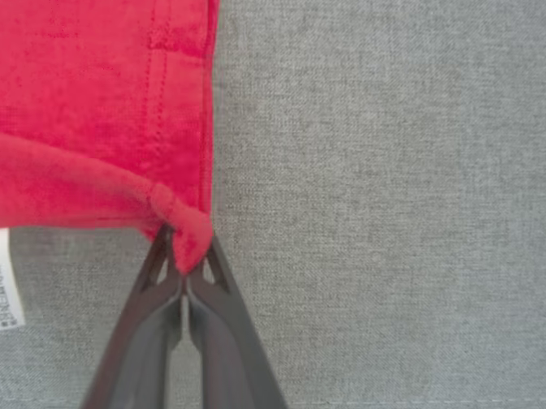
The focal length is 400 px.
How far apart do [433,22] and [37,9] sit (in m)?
0.131

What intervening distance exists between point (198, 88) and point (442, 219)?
0.091m

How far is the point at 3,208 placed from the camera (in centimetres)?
11.6

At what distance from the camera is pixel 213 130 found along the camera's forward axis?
12.6cm

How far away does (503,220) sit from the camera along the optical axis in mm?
149

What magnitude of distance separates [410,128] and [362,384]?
0.090 m

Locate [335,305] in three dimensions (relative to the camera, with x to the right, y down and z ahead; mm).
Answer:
(20, 34, 141)

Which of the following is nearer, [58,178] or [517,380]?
[58,178]

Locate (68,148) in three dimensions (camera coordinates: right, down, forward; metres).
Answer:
(-0.064, -0.018, 0.117)

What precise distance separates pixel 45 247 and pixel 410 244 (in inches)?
4.73

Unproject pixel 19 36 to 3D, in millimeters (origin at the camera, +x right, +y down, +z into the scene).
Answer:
(-80, -54, 112)

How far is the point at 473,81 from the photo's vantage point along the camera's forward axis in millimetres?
145

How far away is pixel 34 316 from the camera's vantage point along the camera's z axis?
0.397 feet

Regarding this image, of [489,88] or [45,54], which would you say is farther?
[489,88]

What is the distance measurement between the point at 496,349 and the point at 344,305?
2.28 inches

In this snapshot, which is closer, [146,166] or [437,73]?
[146,166]

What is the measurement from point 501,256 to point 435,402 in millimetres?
58

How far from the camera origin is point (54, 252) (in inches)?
4.73

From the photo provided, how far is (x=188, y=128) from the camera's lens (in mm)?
124

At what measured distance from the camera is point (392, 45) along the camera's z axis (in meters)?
0.139

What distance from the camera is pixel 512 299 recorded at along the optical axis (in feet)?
0.502
